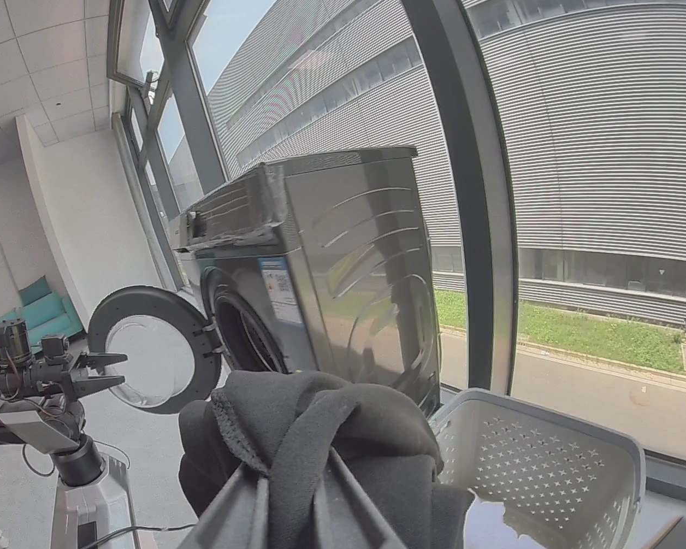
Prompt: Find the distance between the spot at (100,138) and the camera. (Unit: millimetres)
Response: 3157 millimeters

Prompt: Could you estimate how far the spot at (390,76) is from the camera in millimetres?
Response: 713 millimeters

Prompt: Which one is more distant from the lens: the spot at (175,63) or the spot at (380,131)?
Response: The spot at (175,63)

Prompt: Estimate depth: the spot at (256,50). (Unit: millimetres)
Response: 1057 millimeters

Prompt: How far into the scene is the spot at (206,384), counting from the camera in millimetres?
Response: 794 millimeters

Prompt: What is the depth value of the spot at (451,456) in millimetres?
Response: 570 millimeters

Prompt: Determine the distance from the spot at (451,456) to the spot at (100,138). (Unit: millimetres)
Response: 5337 millimeters

